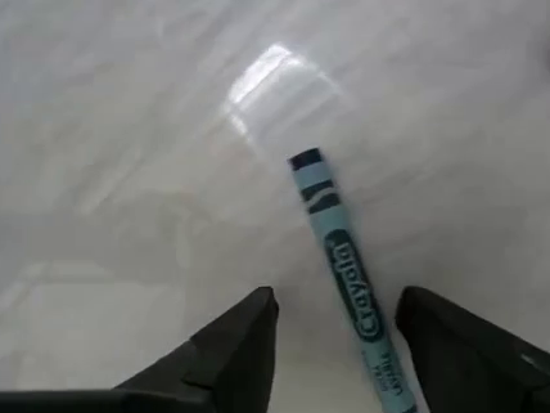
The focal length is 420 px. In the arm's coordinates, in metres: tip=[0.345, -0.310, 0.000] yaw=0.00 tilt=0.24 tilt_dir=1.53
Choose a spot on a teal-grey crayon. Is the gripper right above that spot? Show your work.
Teal-grey crayon: pixel (312, 173)
Going straight down, the gripper lands at: (341, 308)
Offset right in the picture: about -0.007 m
Offset up in the picture: about 0.034 m
Picture right, in the arm's axes = (cos(yaw), sin(yaw)) = (cos(0.00), sin(0.00)) = (1.000, 0.000)
Picture up, in the arm's axes = (-sin(yaw), cos(yaw)) = (0.000, 1.000)
Move = offset right * picture right + offset up * picture up = -0.007 * (1.000, 0.000) + 0.034 * (0.000, 1.000) = (-0.007, 0.034) m
New position = tip + move = (0.345, -0.310) + (-0.007, 0.034) = (0.338, -0.276) m
Distance to move = sqrt((-0.007)^2 + 0.034^2) = 0.035 m
Lined up (within 0.02 m)? 0.035 >= 0.02, so no
